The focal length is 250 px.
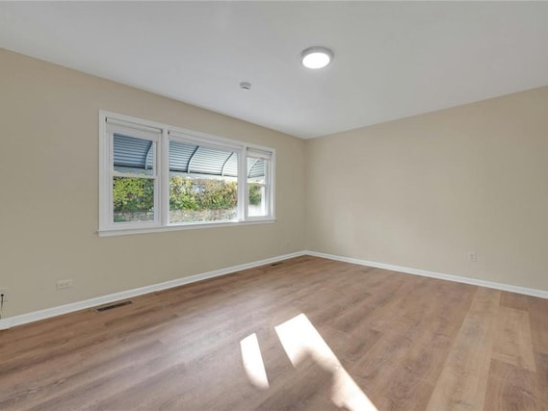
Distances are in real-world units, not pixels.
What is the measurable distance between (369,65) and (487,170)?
91.7 inches

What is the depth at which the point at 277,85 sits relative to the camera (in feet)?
10.1

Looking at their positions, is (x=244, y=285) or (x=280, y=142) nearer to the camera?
(x=244, y=285)

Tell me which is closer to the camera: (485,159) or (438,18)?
(438,18)

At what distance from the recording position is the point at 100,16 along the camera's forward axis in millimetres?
2045

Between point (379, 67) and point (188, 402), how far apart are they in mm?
3315

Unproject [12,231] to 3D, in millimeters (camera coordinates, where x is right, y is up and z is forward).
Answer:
(-2509, -251, 2529)

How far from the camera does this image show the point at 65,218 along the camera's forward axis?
2.79 meters

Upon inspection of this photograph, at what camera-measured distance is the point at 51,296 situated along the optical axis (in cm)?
272

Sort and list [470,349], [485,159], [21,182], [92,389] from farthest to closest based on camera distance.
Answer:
1. [485,159]
2. [21,182]
3. [470,349]
4. [92,389]

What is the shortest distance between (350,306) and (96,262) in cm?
295

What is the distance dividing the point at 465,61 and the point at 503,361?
273cm

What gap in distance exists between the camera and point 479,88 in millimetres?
3046

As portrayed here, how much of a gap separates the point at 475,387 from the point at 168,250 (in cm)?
344

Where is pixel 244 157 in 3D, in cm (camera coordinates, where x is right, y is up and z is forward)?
(-52, 85, 449)

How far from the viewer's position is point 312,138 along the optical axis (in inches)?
217

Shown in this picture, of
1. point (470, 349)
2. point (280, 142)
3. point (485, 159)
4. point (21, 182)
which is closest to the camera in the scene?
point (470, 349)

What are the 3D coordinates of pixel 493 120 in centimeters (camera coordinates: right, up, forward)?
(302, 116, 332)

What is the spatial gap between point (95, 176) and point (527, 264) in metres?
5.41

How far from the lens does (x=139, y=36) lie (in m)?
2.25

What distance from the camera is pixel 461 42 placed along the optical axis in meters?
2.19

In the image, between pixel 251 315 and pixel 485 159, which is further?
pixel 485 159

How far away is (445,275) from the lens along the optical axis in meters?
3.74
